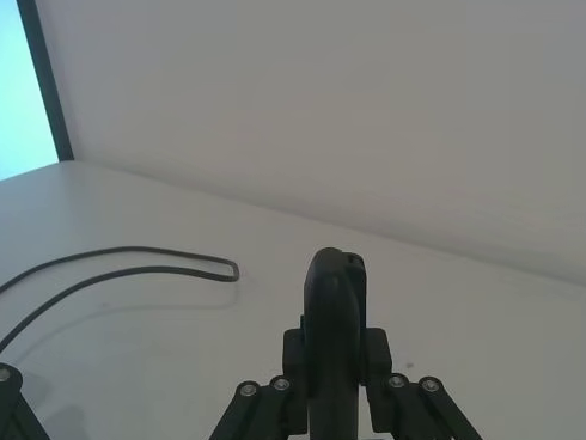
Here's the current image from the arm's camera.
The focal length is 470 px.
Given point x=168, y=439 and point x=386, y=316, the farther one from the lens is point x=386, y=316.
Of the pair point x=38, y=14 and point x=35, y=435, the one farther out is point x=38, y=14.
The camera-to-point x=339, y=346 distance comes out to 15.0 centimetres.
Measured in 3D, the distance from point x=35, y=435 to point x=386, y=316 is 26.6 centimetres.
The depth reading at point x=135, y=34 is 64.2 centimetres.
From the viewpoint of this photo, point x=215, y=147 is 64.5 centimetres away.
